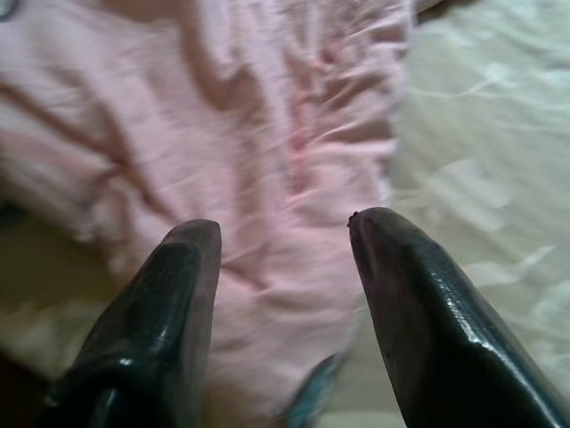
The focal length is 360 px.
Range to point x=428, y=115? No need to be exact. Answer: Approx. 22 centimeters.
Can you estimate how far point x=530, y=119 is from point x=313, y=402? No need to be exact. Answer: Approx. 21 centimeters.
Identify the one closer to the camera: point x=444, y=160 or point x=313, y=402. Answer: Point x=313, y=402.
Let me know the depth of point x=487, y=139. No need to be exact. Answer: Approx. 21 centimeters.
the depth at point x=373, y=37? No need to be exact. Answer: Approx. 21 centimeters.
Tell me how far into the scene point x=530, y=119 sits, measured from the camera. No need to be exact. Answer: Approx. 22 centimeters.
